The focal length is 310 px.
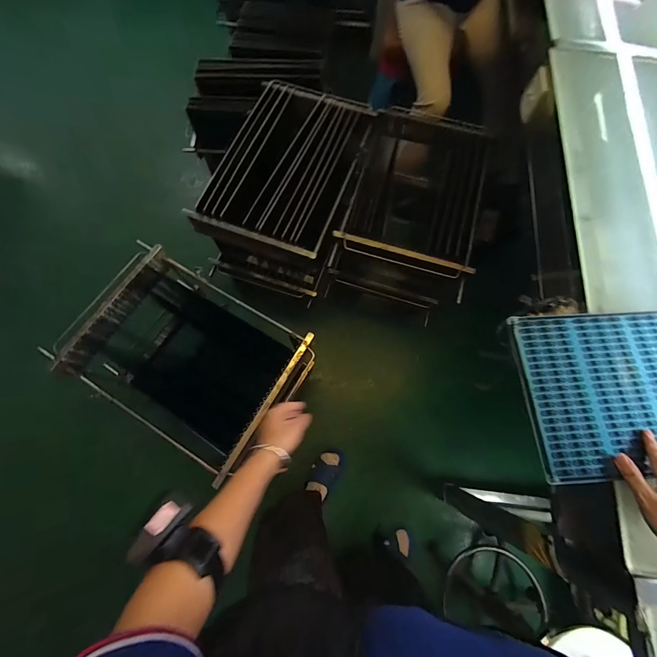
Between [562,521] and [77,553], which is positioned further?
[77,553]

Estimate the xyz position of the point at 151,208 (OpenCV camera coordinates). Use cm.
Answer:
(-77.0, -52.4, 133.7)

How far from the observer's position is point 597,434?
47.1 cm

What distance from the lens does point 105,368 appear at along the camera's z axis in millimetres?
870

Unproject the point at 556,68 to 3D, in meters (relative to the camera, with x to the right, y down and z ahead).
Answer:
(0.541, -0.617, 0.727)

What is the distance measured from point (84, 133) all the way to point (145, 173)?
0.699 feet

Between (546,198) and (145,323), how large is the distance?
1.141 meters

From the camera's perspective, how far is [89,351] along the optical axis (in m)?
0.826

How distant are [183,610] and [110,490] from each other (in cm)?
97.8

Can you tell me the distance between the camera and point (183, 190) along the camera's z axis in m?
1.436

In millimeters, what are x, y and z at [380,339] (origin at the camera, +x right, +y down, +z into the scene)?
(213, 44, 1254)

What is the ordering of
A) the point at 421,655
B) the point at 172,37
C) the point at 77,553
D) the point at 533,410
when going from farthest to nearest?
1. the point at 172,37
2. the point at 77,553
3. the point at 533,410
4. the point at 421,655

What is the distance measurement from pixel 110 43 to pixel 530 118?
138.7 centimetres

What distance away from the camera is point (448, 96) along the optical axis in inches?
44.45

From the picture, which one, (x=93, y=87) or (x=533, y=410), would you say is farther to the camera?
(x=93, y=87)

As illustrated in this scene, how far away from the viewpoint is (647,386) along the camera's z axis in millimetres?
496

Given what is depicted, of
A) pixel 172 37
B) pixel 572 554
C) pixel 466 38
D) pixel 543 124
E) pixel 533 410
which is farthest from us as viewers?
pixel 466 38

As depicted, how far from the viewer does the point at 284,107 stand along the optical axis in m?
1.032

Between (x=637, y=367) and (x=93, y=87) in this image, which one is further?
(x=93, y=87)

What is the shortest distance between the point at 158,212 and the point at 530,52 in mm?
1452

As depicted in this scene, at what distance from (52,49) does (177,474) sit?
5.102 ft

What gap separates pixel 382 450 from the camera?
1242mm

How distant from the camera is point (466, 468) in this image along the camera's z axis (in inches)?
43.36
